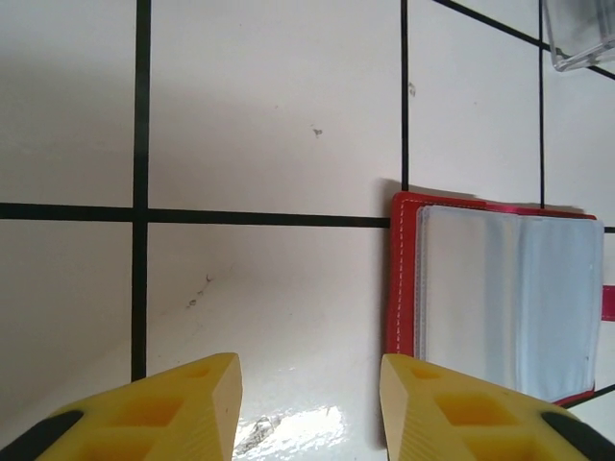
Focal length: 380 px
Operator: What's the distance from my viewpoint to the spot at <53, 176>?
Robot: Around 0.10 m.
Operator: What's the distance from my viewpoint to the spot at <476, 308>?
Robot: Around 0.16 m.
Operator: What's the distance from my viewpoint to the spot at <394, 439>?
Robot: Around 0.08 m.
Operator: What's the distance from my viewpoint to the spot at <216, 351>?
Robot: Around 0.12 m.
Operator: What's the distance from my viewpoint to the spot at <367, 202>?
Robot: Around 0.15 m.
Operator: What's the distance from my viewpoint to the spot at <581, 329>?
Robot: Around 0.21 m.
